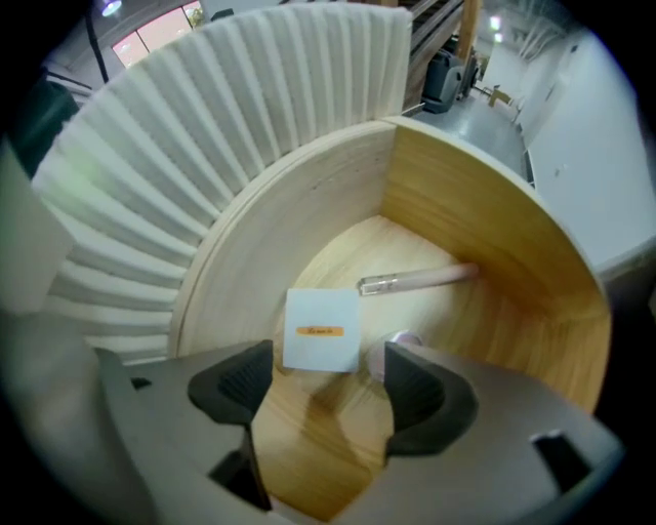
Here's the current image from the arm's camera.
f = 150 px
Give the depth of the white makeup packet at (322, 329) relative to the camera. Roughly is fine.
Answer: ~13 cm
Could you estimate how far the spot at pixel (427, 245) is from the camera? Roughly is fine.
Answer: ~15 cm
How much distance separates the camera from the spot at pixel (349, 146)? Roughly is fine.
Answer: ~8 cm
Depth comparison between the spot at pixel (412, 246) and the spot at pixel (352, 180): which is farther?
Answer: The spot at pixel (412, 246)
